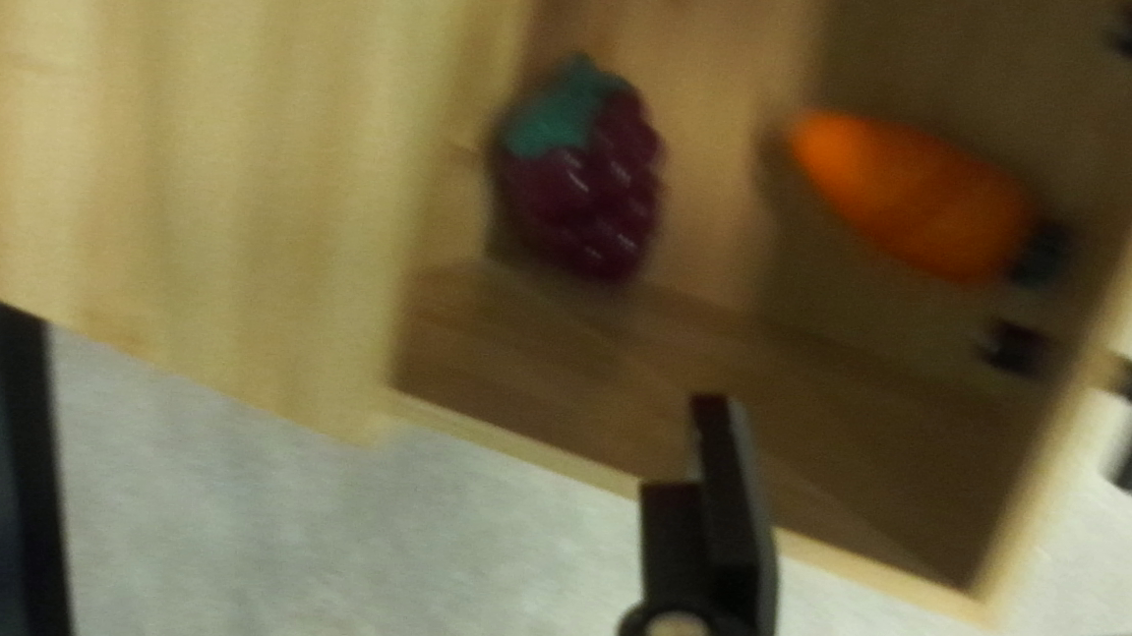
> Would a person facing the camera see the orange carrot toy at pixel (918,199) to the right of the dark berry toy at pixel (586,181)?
No.
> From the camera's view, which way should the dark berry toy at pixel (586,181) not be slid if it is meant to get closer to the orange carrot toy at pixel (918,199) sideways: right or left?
Left.
